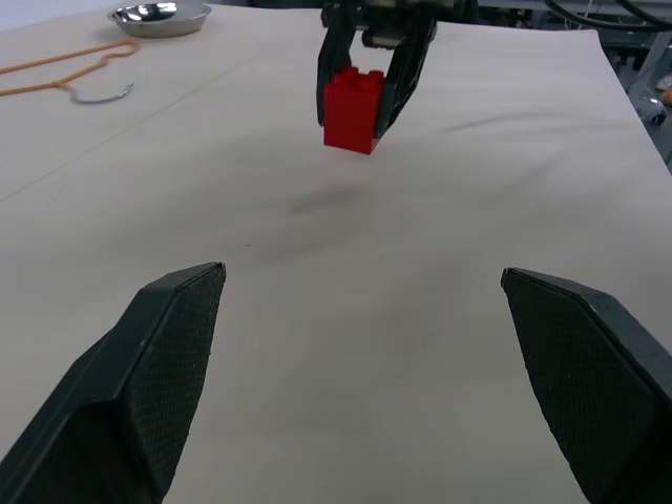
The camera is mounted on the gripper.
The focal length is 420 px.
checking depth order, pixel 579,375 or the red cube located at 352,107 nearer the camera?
Pixel 579,375.
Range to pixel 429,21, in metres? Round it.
About 0.23 metres.
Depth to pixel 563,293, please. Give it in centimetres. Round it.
About 8 centimetres.
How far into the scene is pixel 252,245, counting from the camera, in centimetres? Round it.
About 23 centimetres.
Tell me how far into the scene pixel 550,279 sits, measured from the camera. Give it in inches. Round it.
About 3 inches.
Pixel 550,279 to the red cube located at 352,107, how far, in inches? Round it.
About 7 inches.
